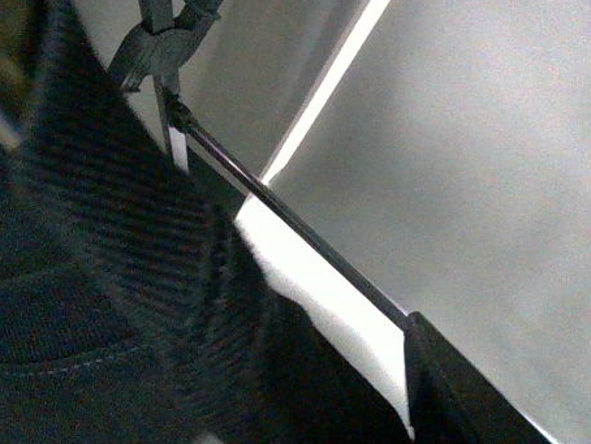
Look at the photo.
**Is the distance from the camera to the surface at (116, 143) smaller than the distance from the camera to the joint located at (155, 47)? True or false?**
True.

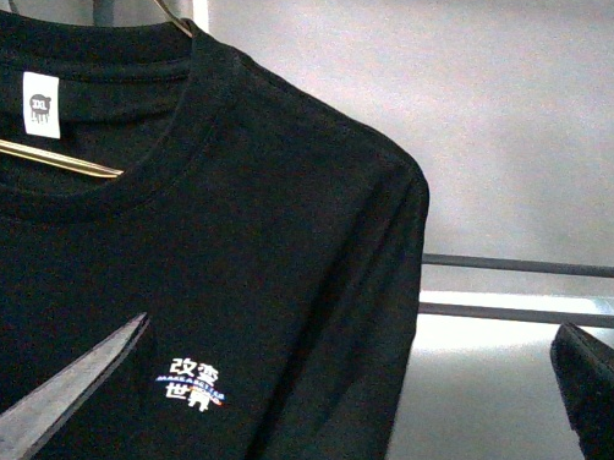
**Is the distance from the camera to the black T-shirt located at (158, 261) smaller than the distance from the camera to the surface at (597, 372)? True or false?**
False.

